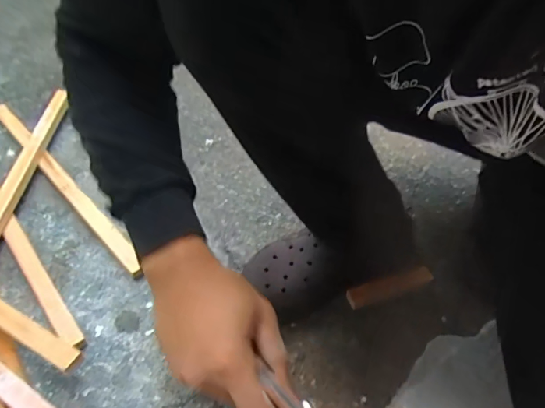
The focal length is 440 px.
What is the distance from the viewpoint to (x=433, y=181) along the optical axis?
2.617 ft

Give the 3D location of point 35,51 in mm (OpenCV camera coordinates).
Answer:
(-617, -397, 1176)

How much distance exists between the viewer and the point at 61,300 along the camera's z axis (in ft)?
2.083

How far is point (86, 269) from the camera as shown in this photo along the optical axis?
26.59 inches

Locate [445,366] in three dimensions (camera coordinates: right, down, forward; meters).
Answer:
(0.186, 0.175, 0.471)

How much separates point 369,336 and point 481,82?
422mm

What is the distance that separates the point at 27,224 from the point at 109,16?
0.459 meters

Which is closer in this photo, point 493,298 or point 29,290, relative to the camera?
point 493,298

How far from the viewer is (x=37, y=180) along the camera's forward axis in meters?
0.798

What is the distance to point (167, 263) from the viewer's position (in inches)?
14.32

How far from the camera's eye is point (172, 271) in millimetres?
364

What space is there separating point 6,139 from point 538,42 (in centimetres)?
94.7

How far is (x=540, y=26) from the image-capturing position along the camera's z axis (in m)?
0.202

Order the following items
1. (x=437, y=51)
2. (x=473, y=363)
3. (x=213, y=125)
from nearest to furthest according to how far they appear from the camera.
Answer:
1. (x=437, y=51)
2. (x=473, y=363)
3. (x=213, y=125)

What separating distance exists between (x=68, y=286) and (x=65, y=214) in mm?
153

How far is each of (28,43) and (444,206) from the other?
1.124 meters

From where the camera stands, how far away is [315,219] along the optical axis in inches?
21.84

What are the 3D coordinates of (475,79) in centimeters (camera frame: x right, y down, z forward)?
(11.6, -7.1, 24.9)

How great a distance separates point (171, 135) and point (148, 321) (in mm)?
302

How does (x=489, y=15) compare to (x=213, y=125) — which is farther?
(x=213, y=125)

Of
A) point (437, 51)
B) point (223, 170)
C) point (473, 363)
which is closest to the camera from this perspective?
point (437, 51)

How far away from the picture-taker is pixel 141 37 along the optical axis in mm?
415
